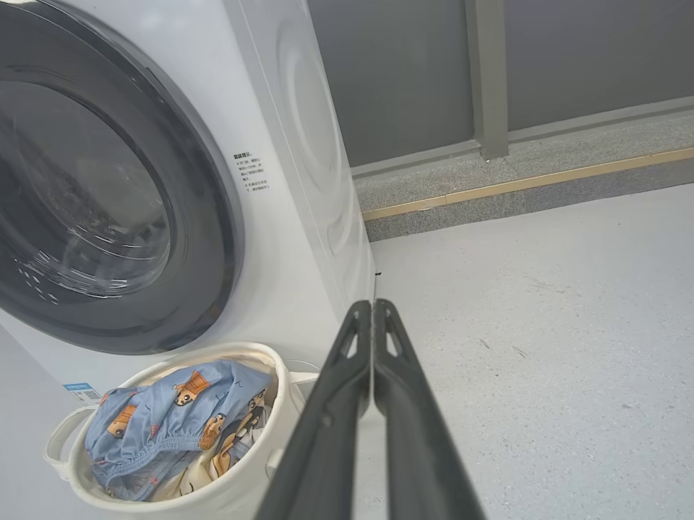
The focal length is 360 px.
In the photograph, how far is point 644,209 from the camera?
94.7 centimetres

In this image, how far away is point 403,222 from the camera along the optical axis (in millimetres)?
1162

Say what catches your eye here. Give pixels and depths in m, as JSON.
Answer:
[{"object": "grey wall", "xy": [635, 43], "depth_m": 1.140}]

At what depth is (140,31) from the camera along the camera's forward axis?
0.379 meters

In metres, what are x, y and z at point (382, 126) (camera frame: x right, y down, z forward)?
(0.127, -0.491, 1.301)

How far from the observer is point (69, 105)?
1.426 ft

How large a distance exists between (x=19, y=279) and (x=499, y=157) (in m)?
1.322

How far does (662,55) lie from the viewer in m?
1.146

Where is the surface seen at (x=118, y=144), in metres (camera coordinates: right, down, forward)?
(-0.287, -0.145, 0.462)

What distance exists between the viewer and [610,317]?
26.49 inches

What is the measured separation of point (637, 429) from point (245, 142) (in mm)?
676

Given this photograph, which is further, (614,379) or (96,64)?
(614,379)

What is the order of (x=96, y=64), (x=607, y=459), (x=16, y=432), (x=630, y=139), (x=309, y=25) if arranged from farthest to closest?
1. (x=630, y=139)
2. (x=16, y=432)
3. (x=309, y=25)
4. (x=607, y=459)
5. (x=96, y=64)

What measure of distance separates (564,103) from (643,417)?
1189 mm

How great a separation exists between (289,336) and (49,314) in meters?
0.381

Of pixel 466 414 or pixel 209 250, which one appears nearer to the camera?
pixel 209 250

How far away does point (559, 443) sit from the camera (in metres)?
0.508

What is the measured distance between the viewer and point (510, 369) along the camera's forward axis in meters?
0.646
